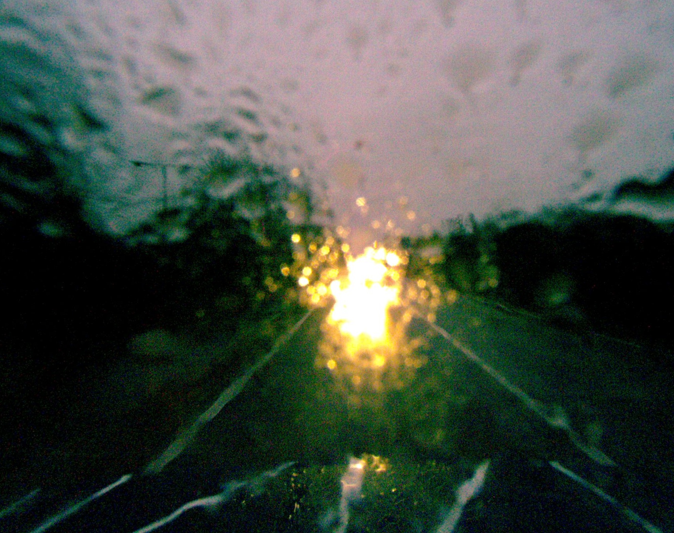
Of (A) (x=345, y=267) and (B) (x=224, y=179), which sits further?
(A) (x=345, y=267)

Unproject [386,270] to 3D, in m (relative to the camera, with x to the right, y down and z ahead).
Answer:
(6.28, 0.53, 47.54)

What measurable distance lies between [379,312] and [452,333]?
4.23m

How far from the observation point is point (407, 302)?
1563 centimetres

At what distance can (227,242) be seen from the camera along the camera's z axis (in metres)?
35.0

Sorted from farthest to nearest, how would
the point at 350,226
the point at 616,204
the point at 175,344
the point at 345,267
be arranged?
the point at 345,267, the point at 616,204, the point at 175,344, the point at 350,226

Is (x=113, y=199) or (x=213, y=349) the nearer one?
(x=213, y=349)

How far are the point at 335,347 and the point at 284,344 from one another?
1205 millimetres

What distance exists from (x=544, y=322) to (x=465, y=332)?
327 cm

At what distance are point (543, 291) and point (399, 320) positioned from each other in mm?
11665

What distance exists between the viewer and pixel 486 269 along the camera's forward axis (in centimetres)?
2864

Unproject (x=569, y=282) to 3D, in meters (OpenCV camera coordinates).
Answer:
(10.91, 0.78, 17.38)

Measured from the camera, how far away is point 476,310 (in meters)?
13.1

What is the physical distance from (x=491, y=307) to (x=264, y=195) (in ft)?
196

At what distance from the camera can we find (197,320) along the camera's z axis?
13.8m

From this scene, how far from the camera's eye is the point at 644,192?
99.7 feet

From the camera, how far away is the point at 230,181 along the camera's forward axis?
194 feet

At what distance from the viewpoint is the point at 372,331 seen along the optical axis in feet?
31.0

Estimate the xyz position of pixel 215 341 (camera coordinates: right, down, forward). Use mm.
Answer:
(-3032, 1891, 9896)

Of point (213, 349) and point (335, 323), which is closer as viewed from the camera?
point (213, 349)

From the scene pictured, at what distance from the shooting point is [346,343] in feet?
26.9

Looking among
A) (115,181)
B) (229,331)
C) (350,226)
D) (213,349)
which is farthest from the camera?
(115,181)

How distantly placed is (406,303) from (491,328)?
19.3 feet
